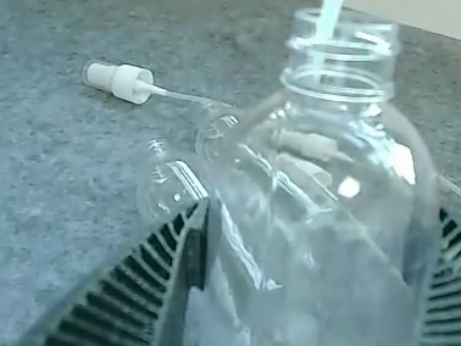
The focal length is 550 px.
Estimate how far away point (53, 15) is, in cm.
43.3
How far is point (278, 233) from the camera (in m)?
0.11
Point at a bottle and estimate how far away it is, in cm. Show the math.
Position in the image: (323, 215)
Endpoints: (215, 200), (437, 215)
Span in the image = √((437 − 215)² + (215 − 200)²) = 223 px
True span ≈ 4.6 cm
Depth = focal length × true span / span in the image = 550 × 4.6 / 223 = 11.3 cm
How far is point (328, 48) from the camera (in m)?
0.11
